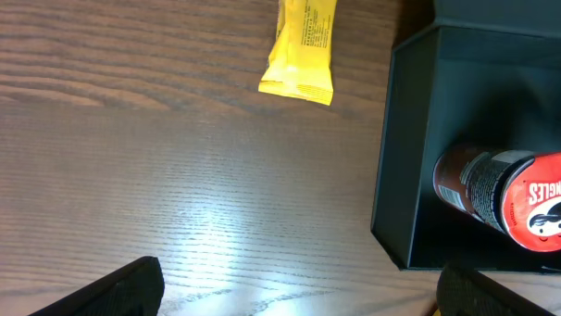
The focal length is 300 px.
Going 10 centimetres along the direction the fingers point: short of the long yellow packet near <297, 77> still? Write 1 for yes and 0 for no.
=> 1
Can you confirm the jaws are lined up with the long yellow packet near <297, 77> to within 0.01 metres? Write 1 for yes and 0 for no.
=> 0
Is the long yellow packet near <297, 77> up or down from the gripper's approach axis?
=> up
